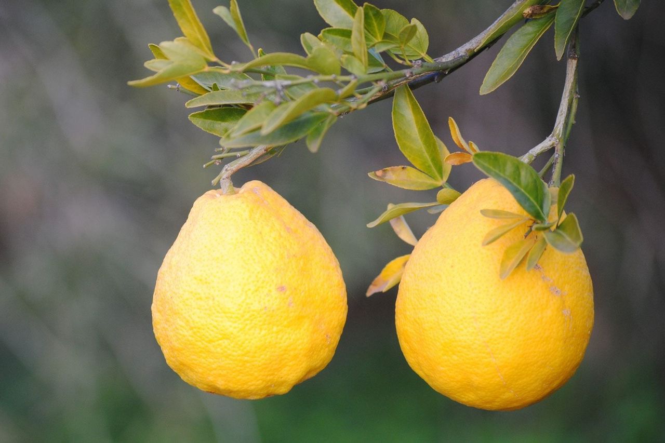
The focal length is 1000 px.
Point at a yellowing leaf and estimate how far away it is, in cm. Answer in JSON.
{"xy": [406, 177], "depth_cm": 43.5}
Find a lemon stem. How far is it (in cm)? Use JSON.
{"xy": [236, 167], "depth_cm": 41.3}
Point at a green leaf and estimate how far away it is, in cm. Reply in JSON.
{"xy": [278, 134], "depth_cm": 36.7}
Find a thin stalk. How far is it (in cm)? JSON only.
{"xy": [567, 110], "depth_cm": 42.0}
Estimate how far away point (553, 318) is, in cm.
39.8
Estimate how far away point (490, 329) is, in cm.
39.5
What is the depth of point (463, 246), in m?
0.402
